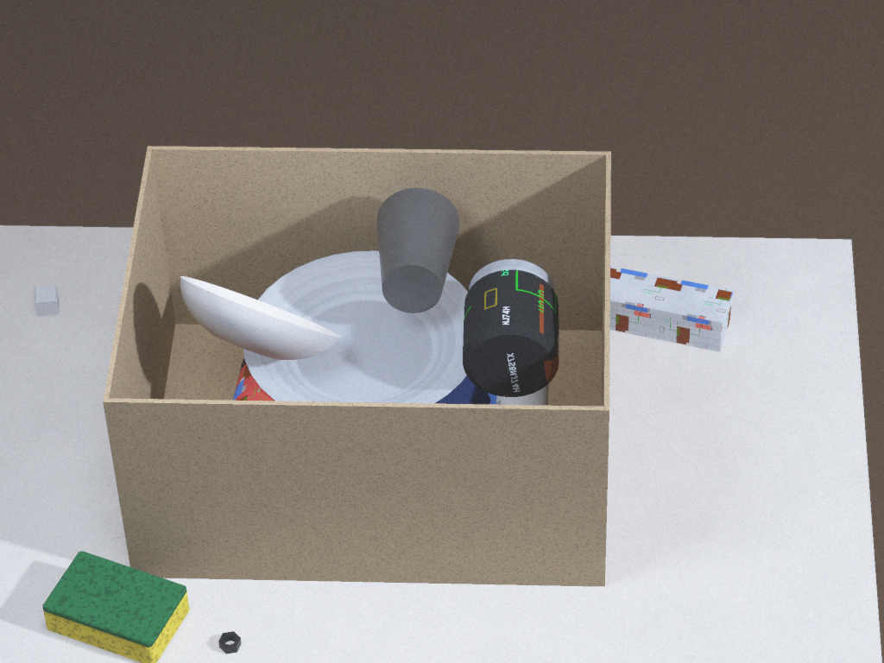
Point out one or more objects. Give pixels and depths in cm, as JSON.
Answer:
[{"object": "bowl", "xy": [254, 323], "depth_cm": 228.2}, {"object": "sponge", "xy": [116, 608], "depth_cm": 232.2}]

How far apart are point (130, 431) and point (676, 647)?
48.2cm

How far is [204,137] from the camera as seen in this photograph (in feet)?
12.86

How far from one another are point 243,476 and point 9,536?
0.844 ft

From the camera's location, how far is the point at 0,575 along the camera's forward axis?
2.39 metres

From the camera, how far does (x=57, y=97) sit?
3987 mm

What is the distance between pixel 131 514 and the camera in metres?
2.33

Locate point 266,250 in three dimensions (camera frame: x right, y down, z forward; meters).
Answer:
(-0.157, -0.072, 2.514)

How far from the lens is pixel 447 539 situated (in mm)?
2330

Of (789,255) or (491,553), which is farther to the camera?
(789,255)

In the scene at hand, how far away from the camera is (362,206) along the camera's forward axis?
2.47 meters

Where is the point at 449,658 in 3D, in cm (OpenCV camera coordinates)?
(0.6, 26.9, 231.8)

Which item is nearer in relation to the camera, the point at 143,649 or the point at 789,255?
the point at 143,649

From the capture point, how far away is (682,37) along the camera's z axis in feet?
13.26

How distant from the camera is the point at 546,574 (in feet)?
7.73

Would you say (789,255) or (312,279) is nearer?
(312,279)

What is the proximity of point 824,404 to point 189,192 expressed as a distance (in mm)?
592

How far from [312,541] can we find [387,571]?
0.07 metres
